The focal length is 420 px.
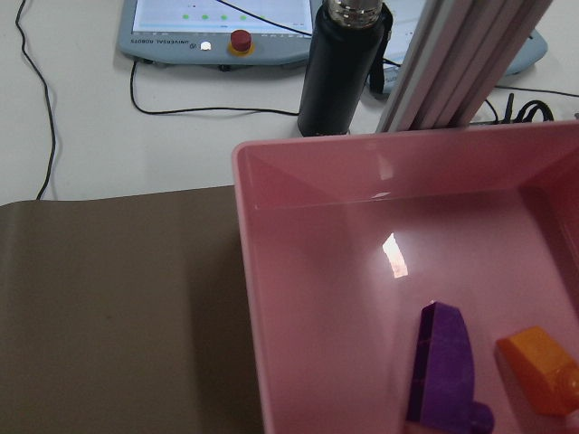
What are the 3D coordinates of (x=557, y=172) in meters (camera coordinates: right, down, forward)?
(0.258, -0.046, 0.405)

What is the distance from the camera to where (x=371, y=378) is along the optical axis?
341mm

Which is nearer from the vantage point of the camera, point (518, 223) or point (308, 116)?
point (518, 223)

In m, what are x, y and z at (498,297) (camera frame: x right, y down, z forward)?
(0.188, 0.070, 0.378)

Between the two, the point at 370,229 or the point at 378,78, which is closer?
the point at 370,229

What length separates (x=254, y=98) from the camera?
1.980 feet

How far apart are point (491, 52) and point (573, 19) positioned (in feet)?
2.099

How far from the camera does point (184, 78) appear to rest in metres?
0.611

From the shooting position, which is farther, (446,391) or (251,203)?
(251,203)

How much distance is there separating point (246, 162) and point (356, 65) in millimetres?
196

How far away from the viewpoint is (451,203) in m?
0.415

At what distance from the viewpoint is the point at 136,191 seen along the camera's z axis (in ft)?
1.723

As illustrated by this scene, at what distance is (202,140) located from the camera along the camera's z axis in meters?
0.565

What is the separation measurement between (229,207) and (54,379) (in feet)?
0.657

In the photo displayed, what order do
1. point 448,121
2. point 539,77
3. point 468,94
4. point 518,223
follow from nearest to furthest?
point 468,94, point 448,121, point 518,223, point 539,77

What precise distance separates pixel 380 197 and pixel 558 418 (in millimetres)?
233

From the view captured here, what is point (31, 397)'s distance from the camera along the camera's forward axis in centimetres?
32.1

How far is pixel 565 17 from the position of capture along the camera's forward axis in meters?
0.730

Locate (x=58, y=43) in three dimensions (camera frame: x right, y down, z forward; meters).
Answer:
(-0.345, -0.262, 0.625)

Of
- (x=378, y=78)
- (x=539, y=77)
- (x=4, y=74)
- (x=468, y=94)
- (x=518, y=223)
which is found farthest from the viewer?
(x=539, y=77)

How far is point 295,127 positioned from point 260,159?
0.901 feet

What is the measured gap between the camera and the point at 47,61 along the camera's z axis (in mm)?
608

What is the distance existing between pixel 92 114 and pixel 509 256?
1.764ft
